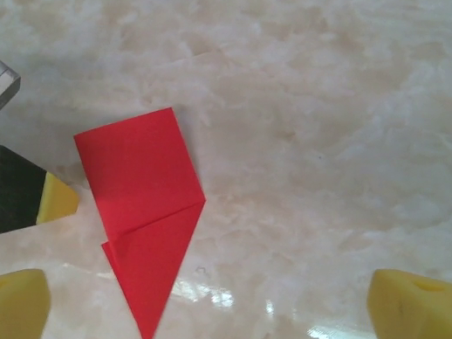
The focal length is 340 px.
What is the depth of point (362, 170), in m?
0.319
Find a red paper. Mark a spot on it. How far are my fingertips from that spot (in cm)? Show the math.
Where the fingertips would meet: at (210, 286), depth: about 9.3 cm
Red paper: at (147, 190), depth: about 32.0 cm
Ahead = object depth - fingertip depth = 32.0 - 9.3 = 22.7 cm
Right of the fingertips: about -5.7 cm
Down from the fingertips: about -0.4 cm
Total distance = sqrt(ahead^2 + right^2 + down^2) = sqrt(22.7^2 + (-5.7)^2 + (-0.4)^2) = 23.4 cm
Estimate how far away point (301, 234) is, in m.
0.302
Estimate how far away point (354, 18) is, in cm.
38.4
